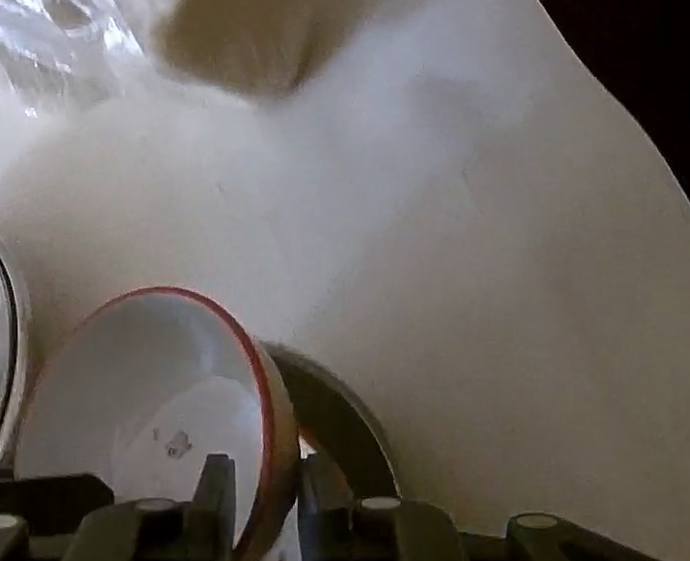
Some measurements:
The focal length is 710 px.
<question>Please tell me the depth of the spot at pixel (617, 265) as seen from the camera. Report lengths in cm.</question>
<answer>around 24.5cm</answer>
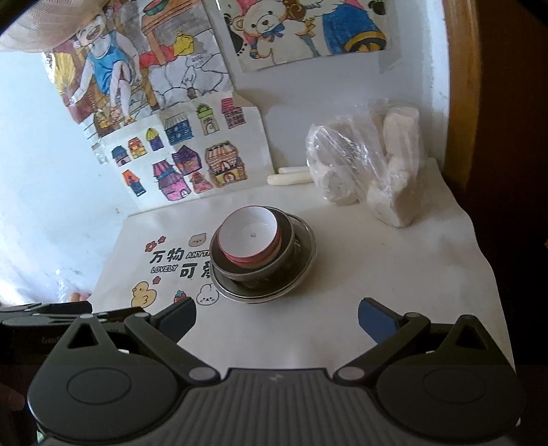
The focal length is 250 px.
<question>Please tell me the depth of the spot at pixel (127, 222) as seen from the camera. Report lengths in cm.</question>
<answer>around 62.9cm</answer>
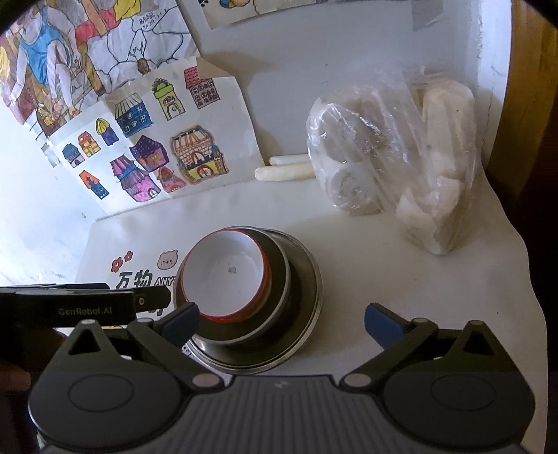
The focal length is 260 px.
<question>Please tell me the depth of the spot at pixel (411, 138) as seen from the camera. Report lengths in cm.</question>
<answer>around 20.6cm</answer>
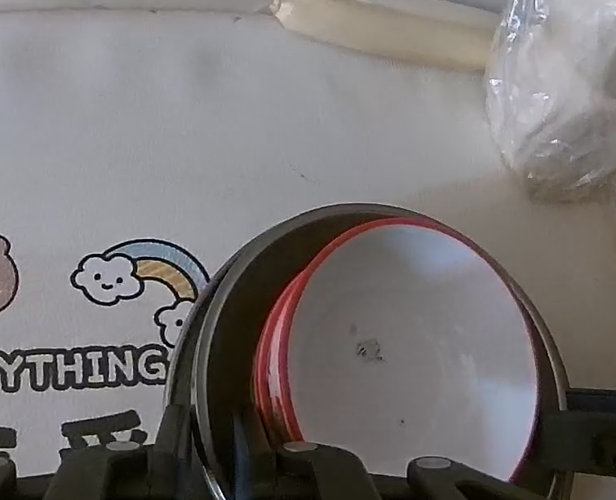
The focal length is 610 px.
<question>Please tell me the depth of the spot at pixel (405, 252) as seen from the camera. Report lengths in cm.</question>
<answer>around 18.5cm</answer>
